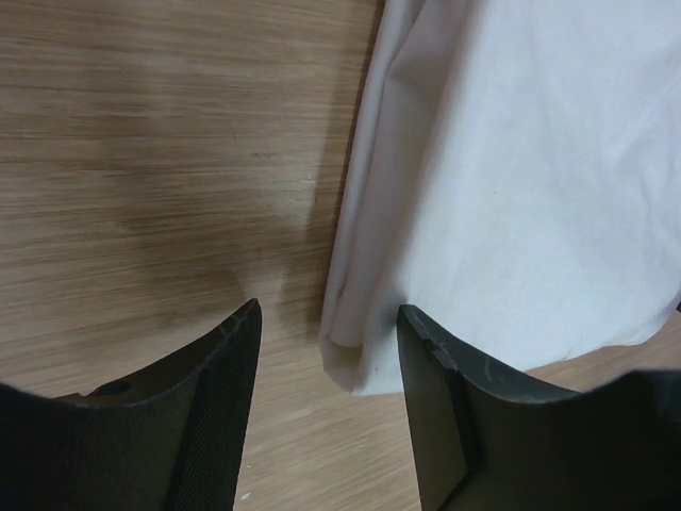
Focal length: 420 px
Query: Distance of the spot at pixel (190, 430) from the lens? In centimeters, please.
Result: 7.1cm
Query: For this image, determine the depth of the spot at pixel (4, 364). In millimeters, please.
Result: 124mm
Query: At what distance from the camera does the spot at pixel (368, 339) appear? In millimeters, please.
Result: 158mm
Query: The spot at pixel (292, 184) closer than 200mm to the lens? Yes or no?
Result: yes
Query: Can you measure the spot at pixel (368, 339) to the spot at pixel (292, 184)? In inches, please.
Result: 2.5in
